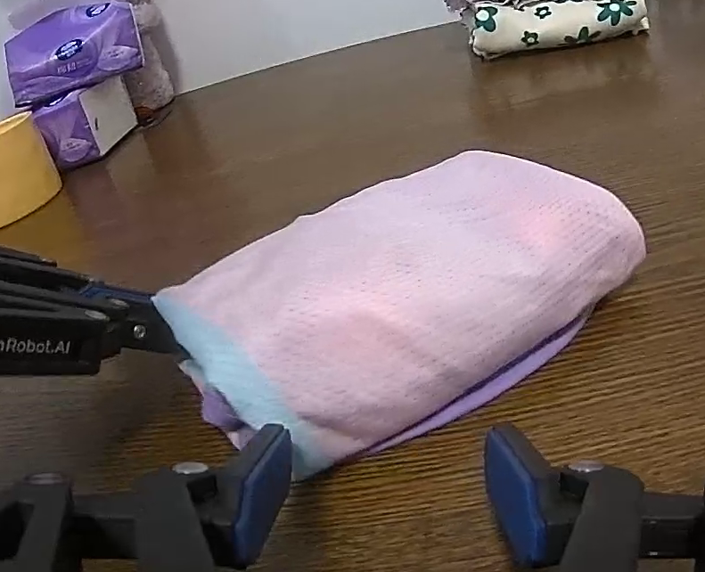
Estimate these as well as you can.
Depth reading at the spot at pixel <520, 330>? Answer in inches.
roughly 7.7 inches
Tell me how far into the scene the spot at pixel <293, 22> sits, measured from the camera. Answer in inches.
roughly 30.1 inches
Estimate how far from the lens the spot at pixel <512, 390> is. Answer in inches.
roughly 8.0 inches
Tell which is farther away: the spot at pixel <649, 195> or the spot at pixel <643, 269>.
the spot at pixel <649, 195>
